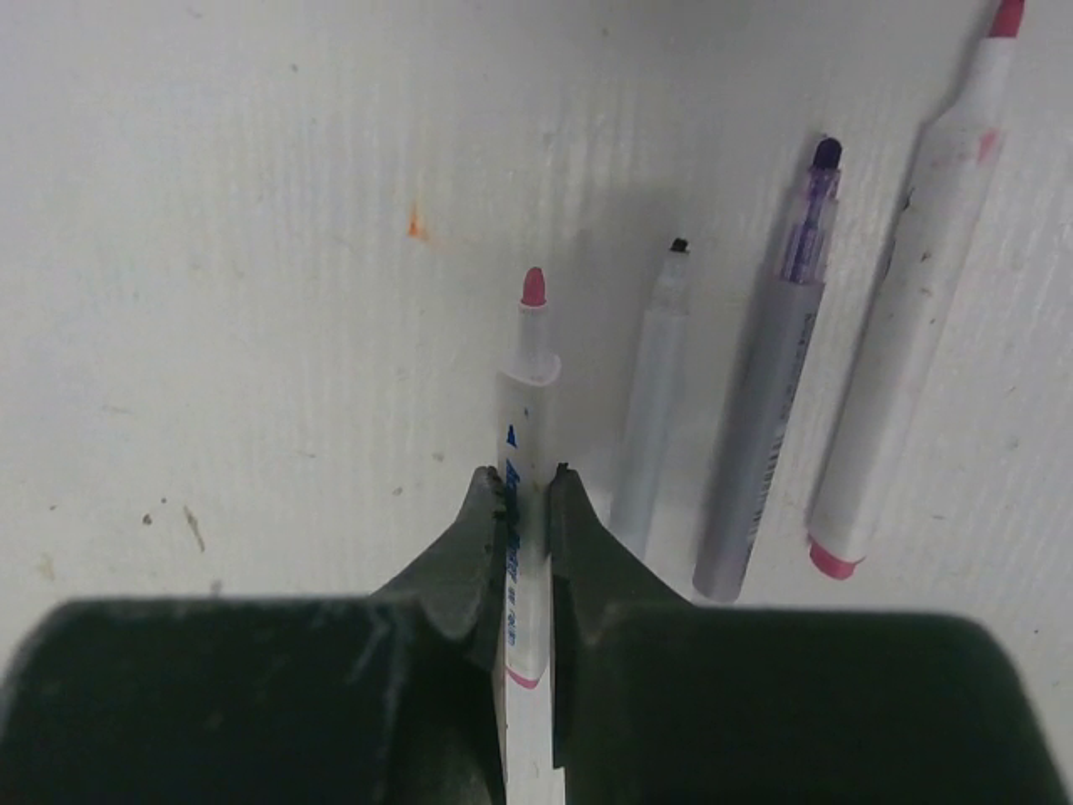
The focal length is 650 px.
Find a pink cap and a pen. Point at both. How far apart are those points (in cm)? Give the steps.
Pink cap: pixel (829, 562), depth ≈ 14.3 cm
Pen: pixel (758, 418), depth ≈ 13.6 cm
Difference across the image ≈ 3.7 cm
Depth difference = 14.3 - 13.6 = 0.7 cm
Distance = √(difference across the image² + depth difference²) = √(3.7² + 0.7²) = 3.8 cm
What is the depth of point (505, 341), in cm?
15.0
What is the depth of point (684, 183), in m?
0.129
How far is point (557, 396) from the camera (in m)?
0.150
